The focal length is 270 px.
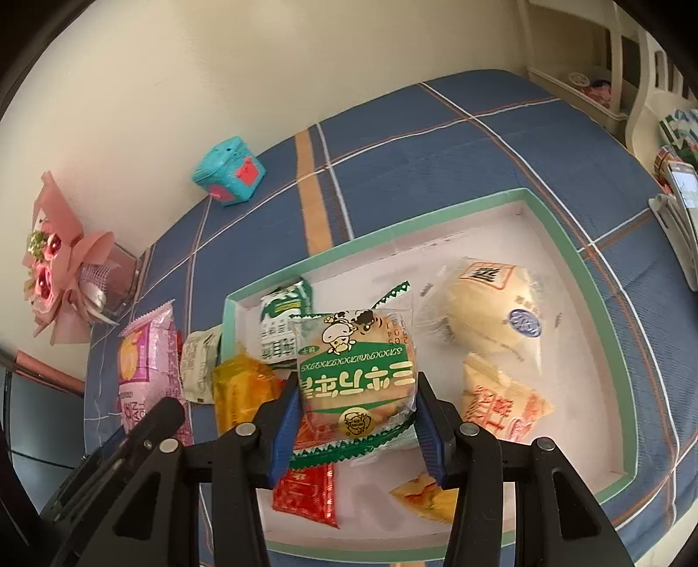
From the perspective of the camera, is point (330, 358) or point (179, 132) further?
point (179, 132)

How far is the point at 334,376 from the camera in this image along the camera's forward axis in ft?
0.331

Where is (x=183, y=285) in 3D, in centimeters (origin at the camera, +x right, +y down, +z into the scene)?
(-25.5, -3.2, 34.5)

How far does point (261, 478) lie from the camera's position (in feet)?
0.196

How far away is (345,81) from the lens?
0.331m

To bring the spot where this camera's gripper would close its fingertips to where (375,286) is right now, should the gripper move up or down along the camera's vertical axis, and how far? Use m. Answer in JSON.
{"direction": "up", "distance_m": 0.053}

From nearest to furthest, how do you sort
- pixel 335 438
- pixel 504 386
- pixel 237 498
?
pixel 237 498
pixel 335 438
pixel 504 386

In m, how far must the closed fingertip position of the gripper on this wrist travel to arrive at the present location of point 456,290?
0.074

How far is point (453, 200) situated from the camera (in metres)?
0.223

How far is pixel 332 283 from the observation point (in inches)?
9.29

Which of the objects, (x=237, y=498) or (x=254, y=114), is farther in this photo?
(x=254, y=114)

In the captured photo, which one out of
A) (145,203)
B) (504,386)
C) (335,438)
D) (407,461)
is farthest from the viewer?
(145,203)

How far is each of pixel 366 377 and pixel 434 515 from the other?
0.326 feet

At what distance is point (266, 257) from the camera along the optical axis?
0.286m

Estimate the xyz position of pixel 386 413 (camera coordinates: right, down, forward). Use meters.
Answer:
(0.012, 0.040, 0.093)

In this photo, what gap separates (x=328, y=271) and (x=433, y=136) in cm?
21.5

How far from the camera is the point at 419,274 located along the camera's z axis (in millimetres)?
208

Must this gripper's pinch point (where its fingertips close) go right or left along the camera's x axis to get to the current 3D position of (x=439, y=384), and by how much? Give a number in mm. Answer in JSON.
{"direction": "right", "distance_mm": 57}

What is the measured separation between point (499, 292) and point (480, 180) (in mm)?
158

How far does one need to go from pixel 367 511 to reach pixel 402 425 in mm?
114

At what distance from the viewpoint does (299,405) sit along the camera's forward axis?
98mm

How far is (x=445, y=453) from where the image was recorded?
2.61 inches

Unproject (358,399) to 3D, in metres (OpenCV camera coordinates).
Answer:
(0.002, 0.034, 0.095)

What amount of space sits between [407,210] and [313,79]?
316mm

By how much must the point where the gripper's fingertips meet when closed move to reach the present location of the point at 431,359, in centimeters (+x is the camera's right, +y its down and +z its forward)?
(5.3, 0.0, 5.0)

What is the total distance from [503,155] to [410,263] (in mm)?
169

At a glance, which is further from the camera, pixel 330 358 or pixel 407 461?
pixel 407 461
